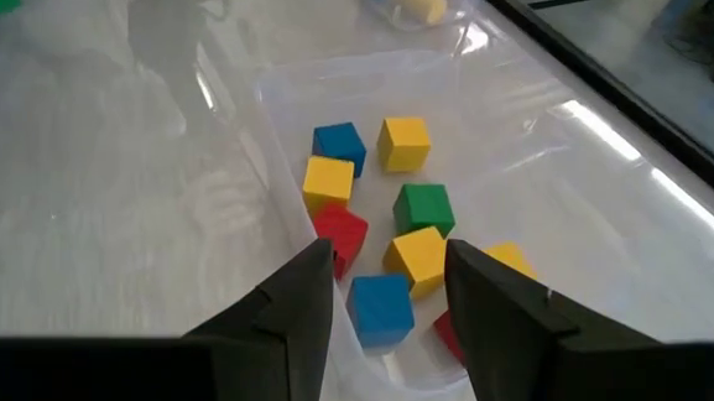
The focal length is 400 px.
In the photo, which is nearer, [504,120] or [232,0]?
[504,120]

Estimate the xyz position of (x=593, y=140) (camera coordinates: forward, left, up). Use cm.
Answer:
(38.2, -22.3, 5.7)

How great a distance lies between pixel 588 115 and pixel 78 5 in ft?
1.706

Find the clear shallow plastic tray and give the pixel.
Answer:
(288, 97)

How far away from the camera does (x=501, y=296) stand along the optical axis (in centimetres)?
7.3

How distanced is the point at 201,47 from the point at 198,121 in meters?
0.102

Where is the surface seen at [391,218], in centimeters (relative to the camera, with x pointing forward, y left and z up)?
(28.8, -2.4, -1.3)

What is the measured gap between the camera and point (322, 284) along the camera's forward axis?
0.290ft

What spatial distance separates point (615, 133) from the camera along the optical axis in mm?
395

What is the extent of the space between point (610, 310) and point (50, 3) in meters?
0.554

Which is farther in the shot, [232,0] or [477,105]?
[232,0]

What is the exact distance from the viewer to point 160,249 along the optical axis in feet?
0.814

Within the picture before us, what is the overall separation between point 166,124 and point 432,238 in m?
0.223

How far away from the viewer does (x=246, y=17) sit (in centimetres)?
41.7

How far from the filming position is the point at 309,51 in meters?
0.397

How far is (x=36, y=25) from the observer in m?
0.358

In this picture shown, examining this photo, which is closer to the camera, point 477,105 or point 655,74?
point 477,105

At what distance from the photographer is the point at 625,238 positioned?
315 mm
